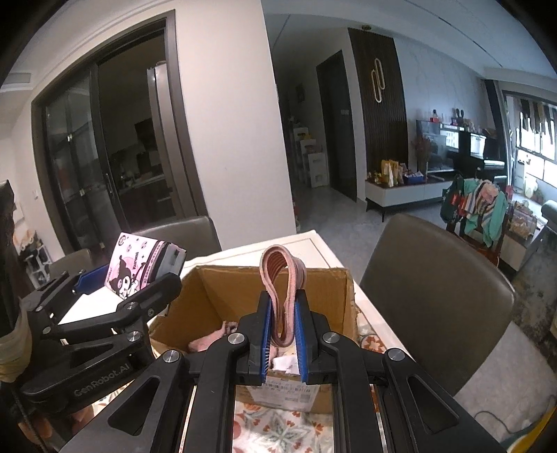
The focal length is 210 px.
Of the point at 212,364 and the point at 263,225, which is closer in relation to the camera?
the point at 212,364

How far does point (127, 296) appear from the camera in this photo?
0.397 feet

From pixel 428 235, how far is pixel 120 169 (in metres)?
4.154

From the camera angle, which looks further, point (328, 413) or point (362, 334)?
point (362, 334)

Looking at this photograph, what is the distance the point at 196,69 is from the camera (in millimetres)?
948

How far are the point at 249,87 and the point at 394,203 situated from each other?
185.2cm

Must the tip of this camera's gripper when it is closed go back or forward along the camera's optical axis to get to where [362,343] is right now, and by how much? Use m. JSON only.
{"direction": "forward", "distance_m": 0.183}

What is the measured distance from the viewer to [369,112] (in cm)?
195.9

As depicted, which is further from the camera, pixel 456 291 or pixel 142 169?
pixel 142 169

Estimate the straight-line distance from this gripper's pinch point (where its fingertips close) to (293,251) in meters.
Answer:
0.469

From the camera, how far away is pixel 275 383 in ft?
0.544

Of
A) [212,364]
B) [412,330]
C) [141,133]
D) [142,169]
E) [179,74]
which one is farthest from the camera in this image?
[142,169]

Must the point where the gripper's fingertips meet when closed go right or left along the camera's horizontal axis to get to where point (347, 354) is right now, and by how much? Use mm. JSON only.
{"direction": "right", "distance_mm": 23}

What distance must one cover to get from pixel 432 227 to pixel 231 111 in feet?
4.136

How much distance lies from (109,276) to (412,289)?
473 millimetres

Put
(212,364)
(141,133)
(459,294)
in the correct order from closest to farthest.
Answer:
(212,364) → (459,294) → (141,133)

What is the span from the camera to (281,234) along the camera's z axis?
160.2 cm

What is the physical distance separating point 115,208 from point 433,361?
6.377 ft

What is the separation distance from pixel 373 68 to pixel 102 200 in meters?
3.753

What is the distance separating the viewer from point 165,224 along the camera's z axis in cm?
66.8

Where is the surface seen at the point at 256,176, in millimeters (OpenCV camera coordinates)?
(-167, -419, 1367)

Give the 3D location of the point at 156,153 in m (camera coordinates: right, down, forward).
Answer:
(-2.112, -1.463, 2.984)

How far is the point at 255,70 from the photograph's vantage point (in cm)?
103.3

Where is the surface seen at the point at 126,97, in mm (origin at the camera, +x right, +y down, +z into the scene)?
(-2537, -2327, 2217)

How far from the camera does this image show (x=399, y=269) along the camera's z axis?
412 millimetres

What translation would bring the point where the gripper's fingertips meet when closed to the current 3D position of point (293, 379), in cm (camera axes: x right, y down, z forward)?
(0.9, 7.9, 2.3)

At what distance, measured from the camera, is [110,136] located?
7.988ft
